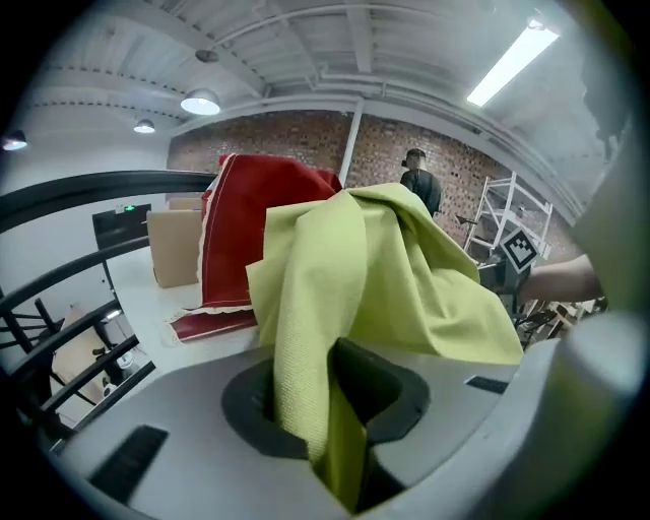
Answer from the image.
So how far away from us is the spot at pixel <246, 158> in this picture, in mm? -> Its depth is about 141 mm.
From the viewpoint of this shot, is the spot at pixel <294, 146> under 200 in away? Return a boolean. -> true
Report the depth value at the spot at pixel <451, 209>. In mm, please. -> Roughly 1839 mm.
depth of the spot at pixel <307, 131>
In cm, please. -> Roughly 203.0 cm.
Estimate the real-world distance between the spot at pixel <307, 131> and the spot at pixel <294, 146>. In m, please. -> About 0.328 m.
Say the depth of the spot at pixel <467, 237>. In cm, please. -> I'd estimate 184.1 cm.
